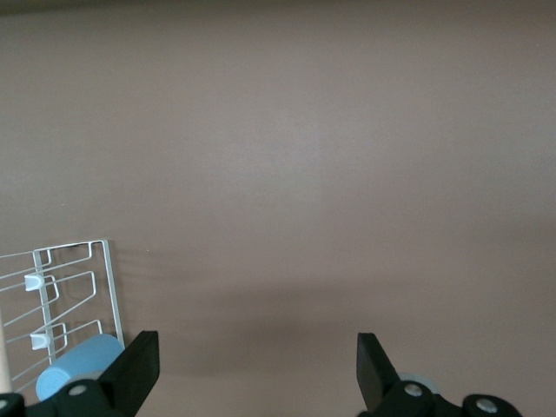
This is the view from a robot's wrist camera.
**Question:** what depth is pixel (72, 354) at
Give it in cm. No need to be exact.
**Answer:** 49 centimeters.

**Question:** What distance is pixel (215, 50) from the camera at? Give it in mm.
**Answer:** 582 millimeters.

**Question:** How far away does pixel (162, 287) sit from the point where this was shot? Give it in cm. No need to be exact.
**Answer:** 60 centimeters.

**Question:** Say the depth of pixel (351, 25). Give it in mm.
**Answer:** 570 millimeters.

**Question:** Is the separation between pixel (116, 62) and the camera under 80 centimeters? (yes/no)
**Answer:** Yes.

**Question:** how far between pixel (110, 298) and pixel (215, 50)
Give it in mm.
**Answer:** 476 millimeters.

